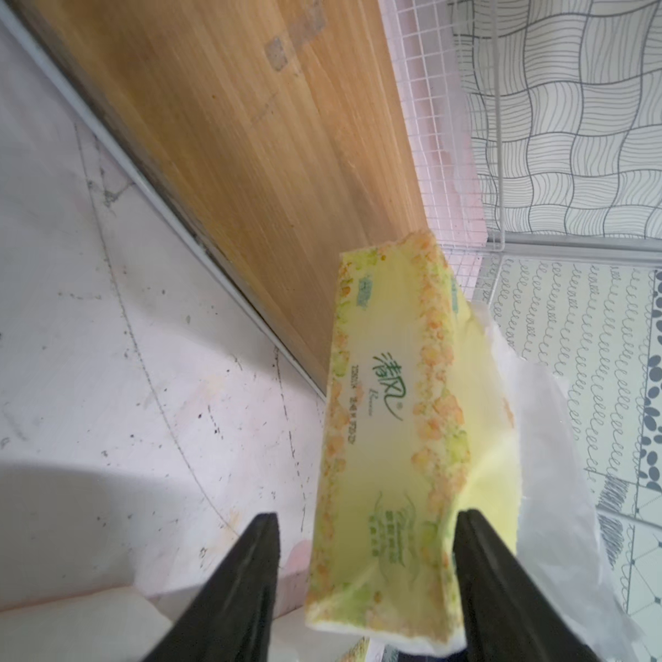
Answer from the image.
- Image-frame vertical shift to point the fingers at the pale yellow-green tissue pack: down
